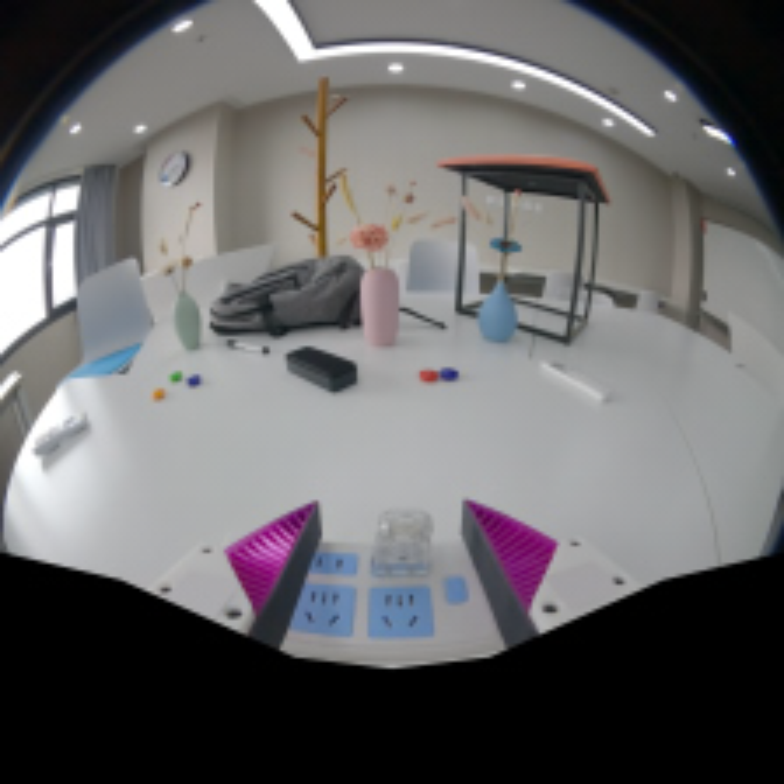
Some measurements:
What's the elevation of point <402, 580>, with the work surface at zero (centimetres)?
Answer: It's 3.3 centimetres up.
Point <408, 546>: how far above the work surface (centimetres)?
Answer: It's 6.9 centimetres up.
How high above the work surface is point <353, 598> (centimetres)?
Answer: Its height is 3.4 centimetres.
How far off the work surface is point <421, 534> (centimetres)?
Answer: It's 7.4 centimetres up.
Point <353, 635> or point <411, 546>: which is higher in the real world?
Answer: Point <411, 546> is higher.
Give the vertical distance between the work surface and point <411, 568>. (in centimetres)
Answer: It's 4.4 centimetres up.
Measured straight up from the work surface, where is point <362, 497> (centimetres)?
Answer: Its height is 0.0 centimetres.
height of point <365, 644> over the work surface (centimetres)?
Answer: Its height is 3.3 centimetres.
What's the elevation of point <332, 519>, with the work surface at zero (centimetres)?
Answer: Its height is 0.0 centimetres.
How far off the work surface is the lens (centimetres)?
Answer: It's 21.4 centimetres up.
